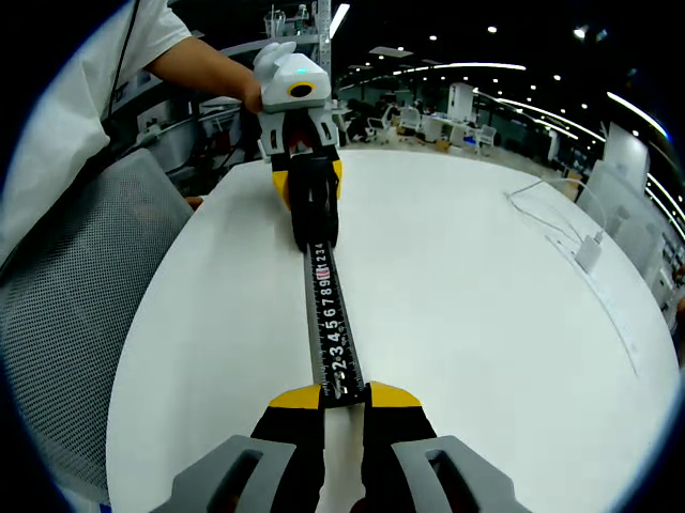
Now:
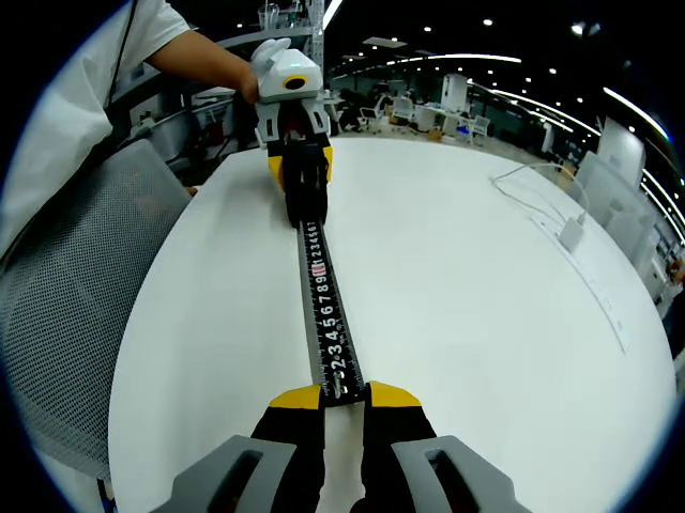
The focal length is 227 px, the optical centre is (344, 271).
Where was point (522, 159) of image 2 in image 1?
[531, 170]
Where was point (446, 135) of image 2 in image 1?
[453, 145]
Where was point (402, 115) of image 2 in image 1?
[410, 126]
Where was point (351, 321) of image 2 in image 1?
[362, 358]
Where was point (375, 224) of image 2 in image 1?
[387, 246]
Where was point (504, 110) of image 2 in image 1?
[510, 119]
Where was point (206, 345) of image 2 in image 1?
[204, 379]
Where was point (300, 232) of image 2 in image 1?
[306, 254]
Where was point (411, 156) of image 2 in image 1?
[422, 169]
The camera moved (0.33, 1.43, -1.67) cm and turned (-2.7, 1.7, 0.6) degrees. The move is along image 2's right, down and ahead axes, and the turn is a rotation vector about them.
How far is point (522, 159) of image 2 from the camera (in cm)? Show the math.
Same point in image 1: (531, 170)
Lens distortion: too large to triangulate
Estimated depth ≈ 306.9 cm
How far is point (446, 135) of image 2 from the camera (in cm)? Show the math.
Same point in image 1: (453, 145)
Lens distortion: too large to triangulate
Estimated depth ≈ 315.2 cm
